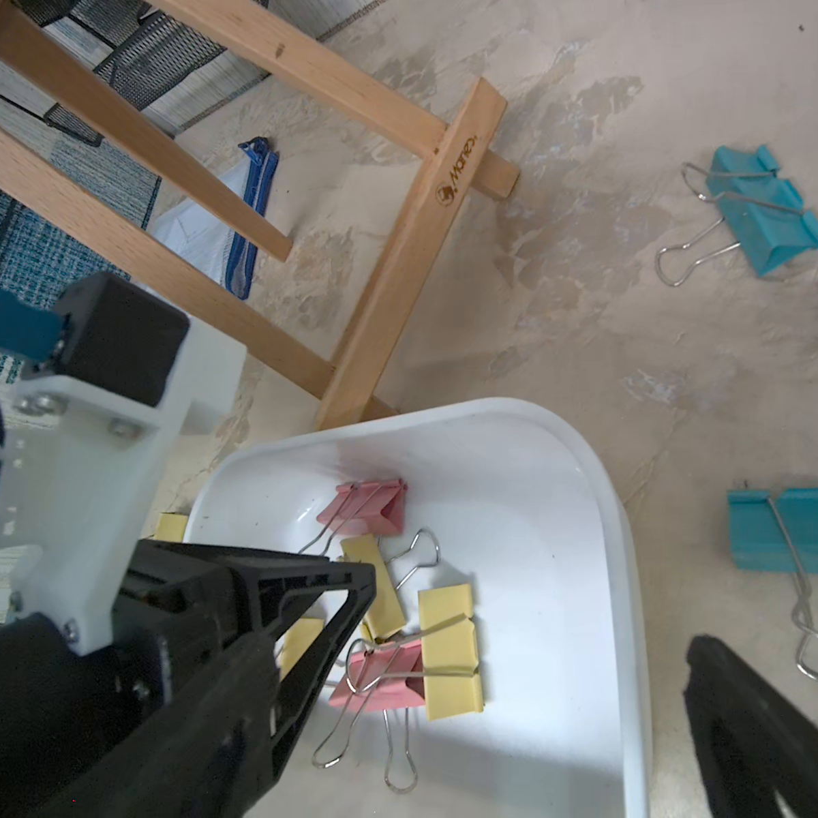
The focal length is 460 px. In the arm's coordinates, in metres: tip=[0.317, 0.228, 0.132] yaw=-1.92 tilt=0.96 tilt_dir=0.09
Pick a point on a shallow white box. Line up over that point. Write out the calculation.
Shallow white box: pixel (627, 567)
Going straight down, the gripper lands at: (628, 634)
Gap right in the image ≈ 0.019 m
Gap up in the image ≈ 0.022 m
Image right, in the arm's axes = (cos(yaw), sin(yaw)) = (cos(-1.92), sin(-1.92)) = (-0.342, -0.940)
Image up, in the arm's axes = (-sin(yaw), cos(yaw)) = (0.940, -0.342)
Move = gap right × image right + gap up × image up = 0.019 × (-0.342, -0.940) + 0.022 × (0.940, -0.342) = (0.014, -0.025) m
Target = tip + move = (0.317, 0.228) + (0.014, -0.025) = (0.331, 0.203) m
Length of the move = √(0.014² + (-0.025)²) = 0.029 m
Lined up before the move (within 0.02 m)? 0.029 ≥ 0.02, so no
